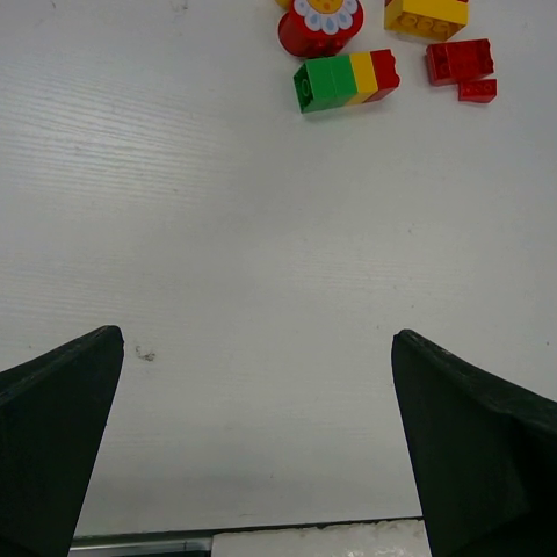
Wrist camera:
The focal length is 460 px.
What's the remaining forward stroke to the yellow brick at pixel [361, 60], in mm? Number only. 284
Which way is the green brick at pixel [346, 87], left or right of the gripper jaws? right
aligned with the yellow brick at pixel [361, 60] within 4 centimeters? no
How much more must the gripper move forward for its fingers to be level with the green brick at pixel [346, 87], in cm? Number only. 26.5
